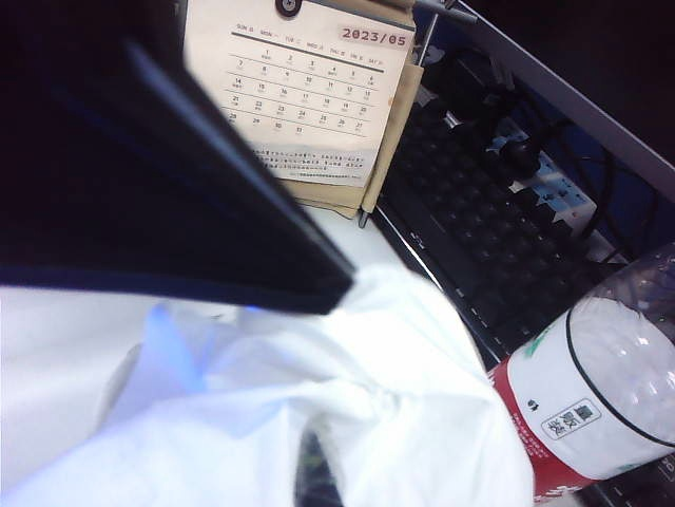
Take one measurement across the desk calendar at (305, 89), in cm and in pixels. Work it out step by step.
Actual size ~ 13.1 cm
Edge pixels: (186, 53), (388, 115)
Size in the image = sqrt((388 - 186)**2 + (115 - 53)**2) = 211 px
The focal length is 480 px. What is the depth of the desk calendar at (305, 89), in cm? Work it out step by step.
Depth = focal length * actual size / size in the image = 480 * 13.1 / 211 = 29.8 cm
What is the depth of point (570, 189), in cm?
45.9
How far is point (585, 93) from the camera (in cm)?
29.9
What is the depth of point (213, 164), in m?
0.082
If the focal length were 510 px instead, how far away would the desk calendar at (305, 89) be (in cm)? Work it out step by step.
Depth = focal length * actual size / size in the image = 510 * 13.1 / 211 = 31.7 cm
